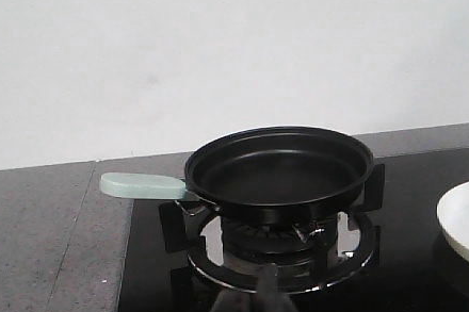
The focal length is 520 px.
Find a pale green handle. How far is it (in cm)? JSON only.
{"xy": [135, 185], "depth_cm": 37.1}
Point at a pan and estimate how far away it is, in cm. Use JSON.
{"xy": [273, 175], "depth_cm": 51.1}
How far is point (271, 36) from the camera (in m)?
0.682
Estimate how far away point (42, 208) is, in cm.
60.9
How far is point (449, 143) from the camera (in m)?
0.720
